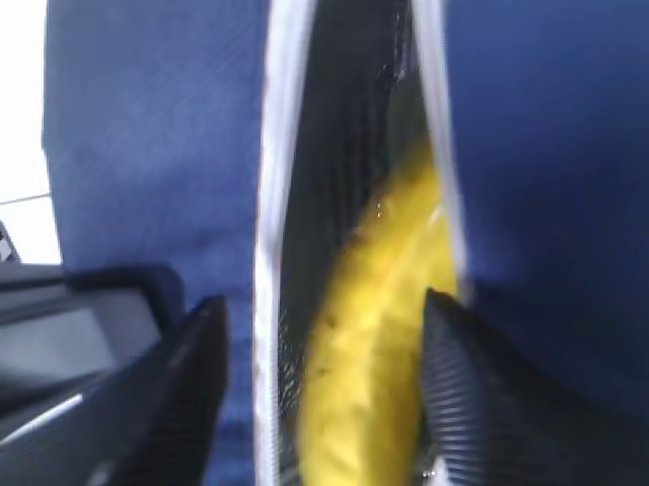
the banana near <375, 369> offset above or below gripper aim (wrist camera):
0.7 cm down.
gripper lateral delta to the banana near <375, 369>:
1.3 cm to the right.
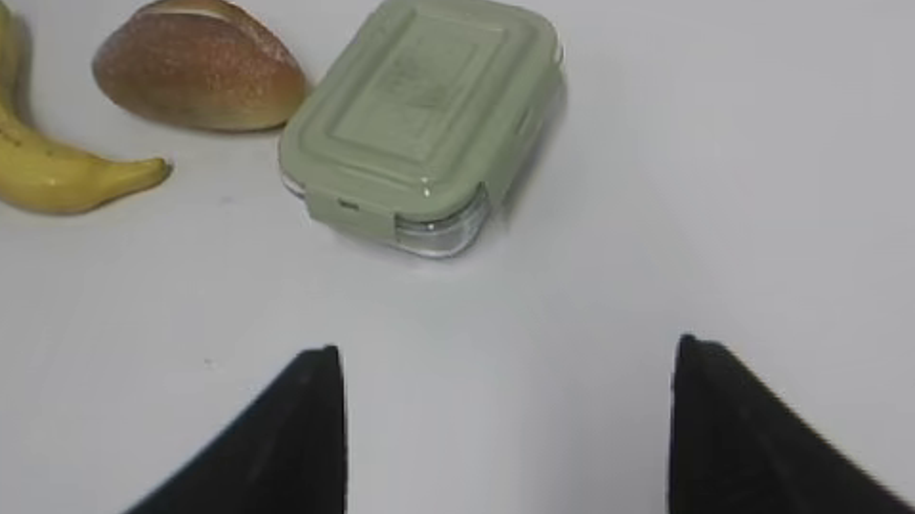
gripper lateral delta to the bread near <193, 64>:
15.2 cm to the left.
